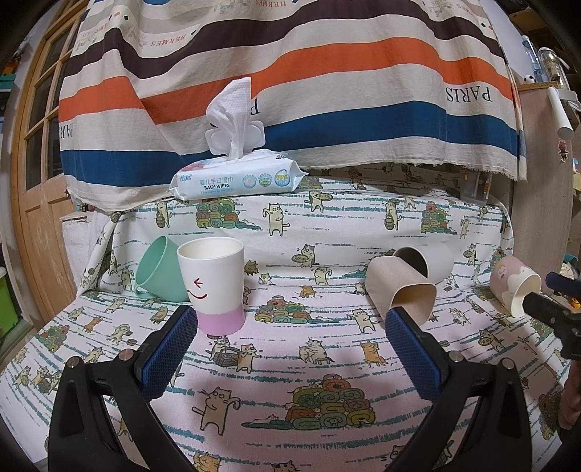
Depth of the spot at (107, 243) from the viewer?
In this image, the depth of the spot at (107, 243) is roughly 0.312 m.

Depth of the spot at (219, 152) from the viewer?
In this image, the depth of the spot at (219, 152) is roughly 0.367 m.

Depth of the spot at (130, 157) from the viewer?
In this image, the depth of the spot at (130, 157) is roughly 0.296 m.

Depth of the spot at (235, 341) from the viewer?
In this image, the depth of the spot at (235, 341) is roughly 0.240 m.

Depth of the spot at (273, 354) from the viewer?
In this image, the depth of the spot at (273, 354) is roughly 0.222 m.

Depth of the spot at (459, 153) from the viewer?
In this image, the depth of the spot at (459, 153) is roughly 0.349 m.

